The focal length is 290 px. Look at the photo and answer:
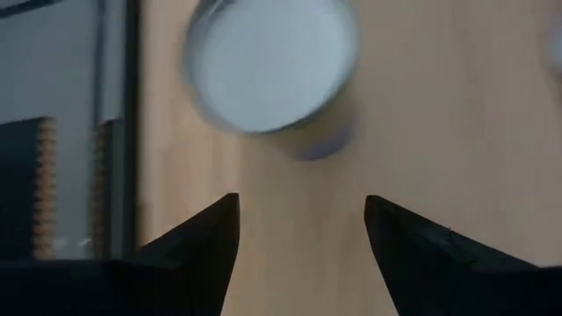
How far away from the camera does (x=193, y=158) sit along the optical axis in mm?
316

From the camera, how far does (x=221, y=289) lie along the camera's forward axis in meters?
0.082

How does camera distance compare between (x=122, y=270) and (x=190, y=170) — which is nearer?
(x=122, y=270)

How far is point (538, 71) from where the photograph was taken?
0.193 meters

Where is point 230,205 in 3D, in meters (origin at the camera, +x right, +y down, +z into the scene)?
(-0.017, 0.015, 0.094)

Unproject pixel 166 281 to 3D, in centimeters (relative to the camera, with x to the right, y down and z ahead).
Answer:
(-2.0, 2.1, 5.0)

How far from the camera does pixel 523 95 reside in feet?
0.620

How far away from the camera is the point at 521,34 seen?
0.650 feet

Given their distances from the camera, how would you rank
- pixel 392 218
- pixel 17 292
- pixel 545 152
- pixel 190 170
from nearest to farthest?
1. pixel 17 292
2. pixel 392 218
3. pixel 545 152
4. pixel 190 170

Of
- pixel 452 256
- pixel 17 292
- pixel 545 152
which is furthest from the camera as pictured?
pixel 545 152

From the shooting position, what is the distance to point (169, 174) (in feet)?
1.066

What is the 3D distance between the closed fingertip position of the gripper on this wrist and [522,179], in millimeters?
159

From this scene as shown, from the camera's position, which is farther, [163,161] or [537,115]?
[163,161]

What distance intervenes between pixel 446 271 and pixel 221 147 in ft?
0.856

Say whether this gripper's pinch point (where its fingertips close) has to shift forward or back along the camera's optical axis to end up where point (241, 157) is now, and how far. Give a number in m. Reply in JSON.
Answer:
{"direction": "forward", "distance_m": 0.177}

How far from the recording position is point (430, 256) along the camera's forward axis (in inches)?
2.73

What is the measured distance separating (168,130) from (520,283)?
0.339 metres

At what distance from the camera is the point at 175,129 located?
1.081ft

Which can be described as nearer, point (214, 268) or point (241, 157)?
point (214, 268)

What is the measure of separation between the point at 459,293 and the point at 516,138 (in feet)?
0.573

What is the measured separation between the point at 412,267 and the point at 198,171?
26.8cm

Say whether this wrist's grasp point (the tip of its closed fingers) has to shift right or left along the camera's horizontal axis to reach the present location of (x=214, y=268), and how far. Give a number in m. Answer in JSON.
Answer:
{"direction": "left", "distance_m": 0.028}

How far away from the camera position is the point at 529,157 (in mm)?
180

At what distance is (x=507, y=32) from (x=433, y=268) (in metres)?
0.213

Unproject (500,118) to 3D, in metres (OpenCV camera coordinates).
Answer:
(0.146, -0.028, 0.188)

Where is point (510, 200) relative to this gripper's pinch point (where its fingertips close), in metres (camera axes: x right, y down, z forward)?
(0.135, 0.006, 0.069)

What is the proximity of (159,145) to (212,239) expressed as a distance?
0.294 meters
